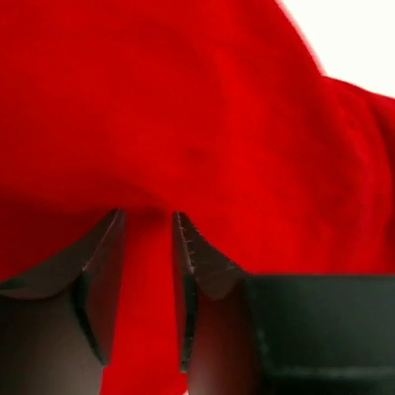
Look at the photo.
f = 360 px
The bright red short-sleeved cloth t-shirt at column 149, row 112 lies roughly 4.5 centimetres from the fingertips.
